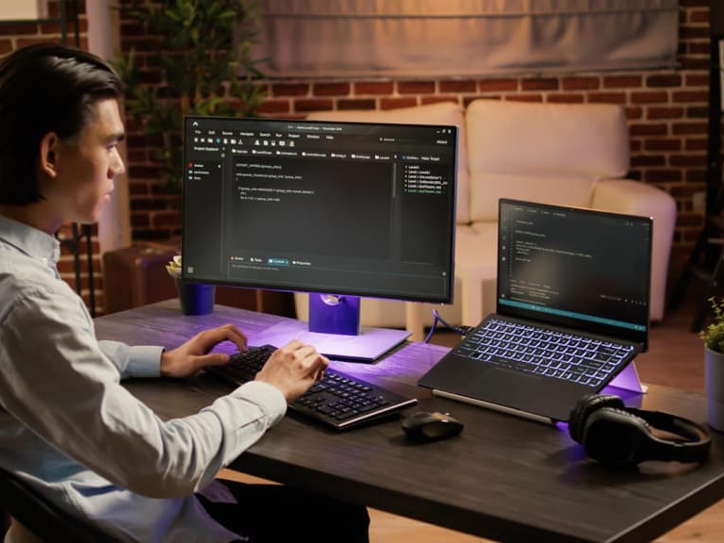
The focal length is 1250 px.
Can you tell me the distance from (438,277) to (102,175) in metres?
0.85

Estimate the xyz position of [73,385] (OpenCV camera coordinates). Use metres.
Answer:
(-0.39, 0.15, 1.67)

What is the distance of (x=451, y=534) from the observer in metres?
3.38

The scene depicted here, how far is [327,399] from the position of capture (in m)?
2.17

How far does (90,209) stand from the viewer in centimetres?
186

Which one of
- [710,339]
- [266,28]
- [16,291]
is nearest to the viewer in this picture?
[16,291]

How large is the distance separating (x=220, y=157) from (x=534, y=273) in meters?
0.71

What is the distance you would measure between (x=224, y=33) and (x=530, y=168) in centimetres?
148

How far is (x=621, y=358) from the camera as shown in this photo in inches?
85.4

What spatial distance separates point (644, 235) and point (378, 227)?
0.57 m

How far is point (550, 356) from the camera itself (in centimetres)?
224

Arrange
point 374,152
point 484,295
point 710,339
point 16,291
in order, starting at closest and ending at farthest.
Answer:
1. point 16,291
2. point 710,339
3. point 374,152
4. point 484,295

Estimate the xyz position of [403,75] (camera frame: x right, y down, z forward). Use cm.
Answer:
(20, -91, 583)

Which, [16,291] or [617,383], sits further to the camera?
[617,383]

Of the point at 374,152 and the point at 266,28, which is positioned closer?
the point at 374,152

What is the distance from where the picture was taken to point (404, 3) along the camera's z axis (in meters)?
5.75

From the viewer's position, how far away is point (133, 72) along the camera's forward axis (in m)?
5.16

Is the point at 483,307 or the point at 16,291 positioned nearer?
the point at 16,291

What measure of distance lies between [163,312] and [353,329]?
50 cm

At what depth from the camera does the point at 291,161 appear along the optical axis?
8.37 feet

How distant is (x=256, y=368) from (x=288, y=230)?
1.22 feet

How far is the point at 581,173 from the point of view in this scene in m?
5.53

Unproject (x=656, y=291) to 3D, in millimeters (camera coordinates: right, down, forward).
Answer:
(1218, 84, 5155)
